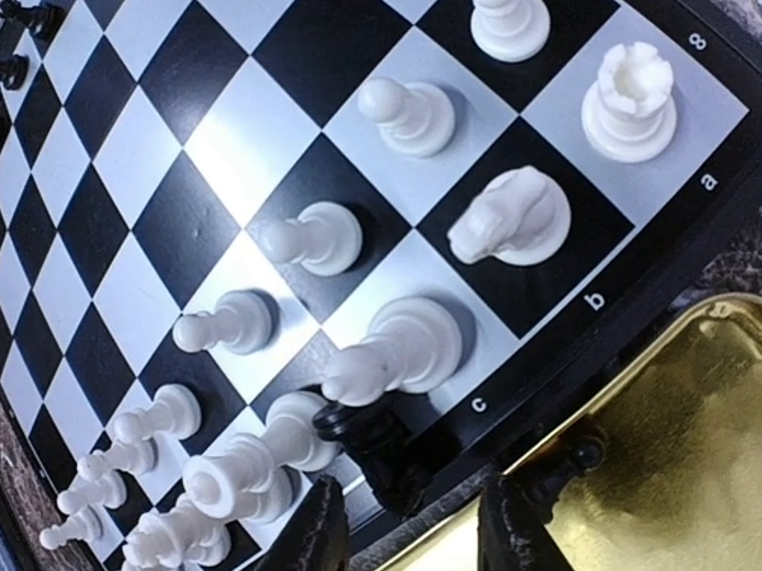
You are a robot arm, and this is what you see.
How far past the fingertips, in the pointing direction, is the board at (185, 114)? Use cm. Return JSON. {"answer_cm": 7.0}
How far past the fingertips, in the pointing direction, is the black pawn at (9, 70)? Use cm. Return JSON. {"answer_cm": 11.3}
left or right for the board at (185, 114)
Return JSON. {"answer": "left"}
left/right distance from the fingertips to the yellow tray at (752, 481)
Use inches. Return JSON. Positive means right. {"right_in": 3.1}
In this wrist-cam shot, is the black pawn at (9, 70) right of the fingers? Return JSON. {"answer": false}
